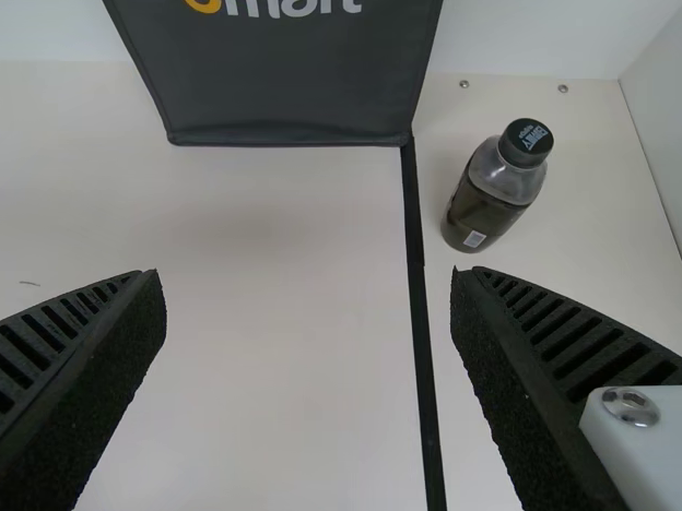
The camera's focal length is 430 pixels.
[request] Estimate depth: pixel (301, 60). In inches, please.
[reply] The camera is 16.1 in from pixel (301, 60).
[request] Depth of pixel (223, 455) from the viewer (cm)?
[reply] Roughly 38.3 cm.
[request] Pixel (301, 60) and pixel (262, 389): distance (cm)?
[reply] roughly 31.7 cm
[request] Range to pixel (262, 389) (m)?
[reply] Maybe 0.409 m.
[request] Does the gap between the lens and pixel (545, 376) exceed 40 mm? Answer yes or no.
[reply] yes
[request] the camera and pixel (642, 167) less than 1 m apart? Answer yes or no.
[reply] yes
